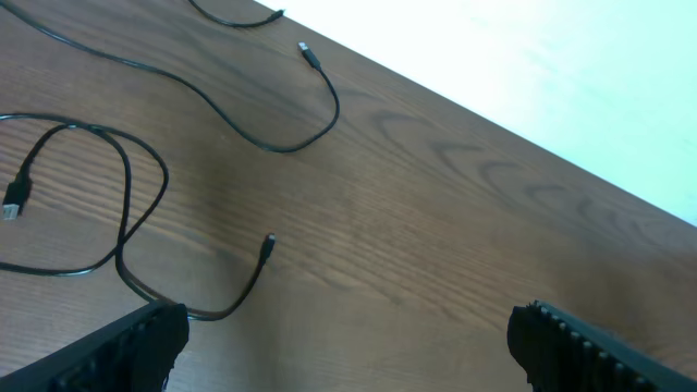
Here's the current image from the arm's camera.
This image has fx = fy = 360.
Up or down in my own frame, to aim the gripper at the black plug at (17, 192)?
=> Down
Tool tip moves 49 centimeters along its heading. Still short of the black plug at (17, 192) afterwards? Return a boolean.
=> False
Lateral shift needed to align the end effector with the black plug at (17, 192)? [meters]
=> Left: 0.310 meters
